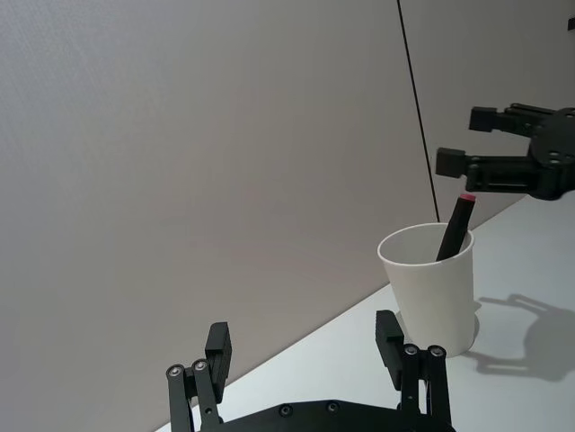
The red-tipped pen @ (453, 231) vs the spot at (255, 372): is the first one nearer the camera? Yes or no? Yes
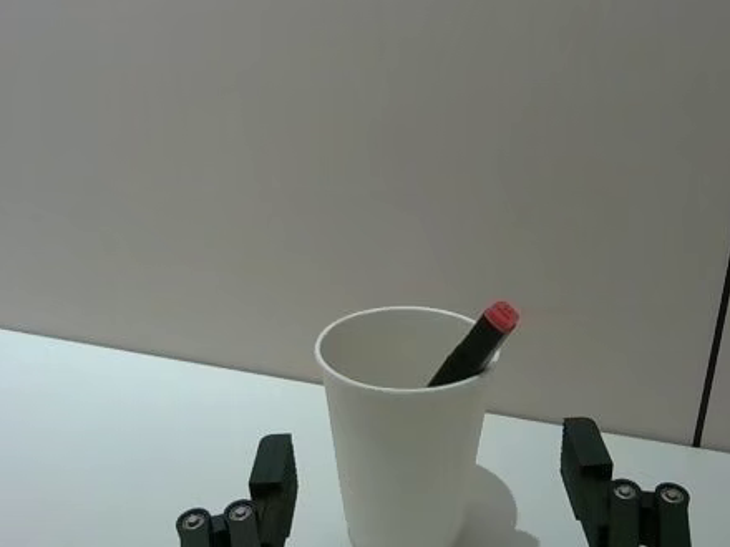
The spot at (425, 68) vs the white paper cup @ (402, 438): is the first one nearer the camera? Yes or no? No
